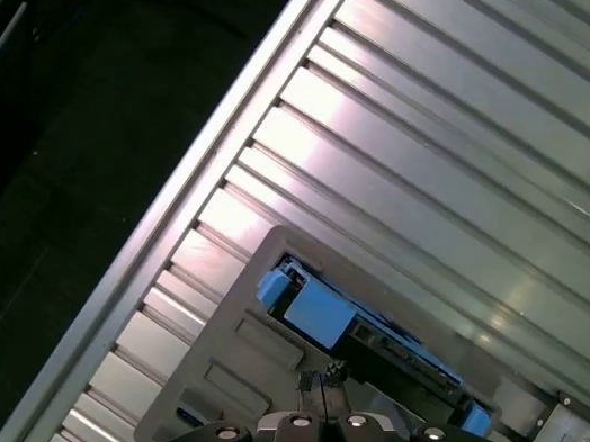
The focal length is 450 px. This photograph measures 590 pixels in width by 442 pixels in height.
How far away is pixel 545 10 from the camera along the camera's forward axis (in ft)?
1.182

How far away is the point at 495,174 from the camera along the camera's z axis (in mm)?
360

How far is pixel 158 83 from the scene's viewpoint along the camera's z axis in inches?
45.59

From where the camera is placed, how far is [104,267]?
1.140m

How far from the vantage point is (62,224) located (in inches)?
45.31

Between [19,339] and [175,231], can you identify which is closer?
[175,231]

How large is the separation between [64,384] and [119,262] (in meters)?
0.108

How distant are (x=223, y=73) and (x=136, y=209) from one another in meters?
0.417

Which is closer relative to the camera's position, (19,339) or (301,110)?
(301,110)

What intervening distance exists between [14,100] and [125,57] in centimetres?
32.0

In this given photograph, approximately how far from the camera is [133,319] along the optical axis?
1.175ft

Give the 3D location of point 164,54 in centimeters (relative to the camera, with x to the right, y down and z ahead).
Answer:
(-34.2, -43.8, 116.2)

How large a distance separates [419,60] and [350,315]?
0.250 metres

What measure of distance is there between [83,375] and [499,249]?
1.148ft

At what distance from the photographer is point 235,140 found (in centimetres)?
36.4

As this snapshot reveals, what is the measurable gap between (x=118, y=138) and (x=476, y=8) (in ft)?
3.282

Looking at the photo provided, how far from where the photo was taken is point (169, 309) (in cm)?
35.9

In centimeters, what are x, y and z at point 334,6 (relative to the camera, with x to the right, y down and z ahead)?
(3.3, -17.8, 36.6)

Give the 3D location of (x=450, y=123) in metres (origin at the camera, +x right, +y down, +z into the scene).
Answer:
(0.126, -0.080, 0.361)

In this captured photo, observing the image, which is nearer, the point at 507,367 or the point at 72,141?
the point at 507,367

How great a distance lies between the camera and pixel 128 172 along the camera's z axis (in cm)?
114.9
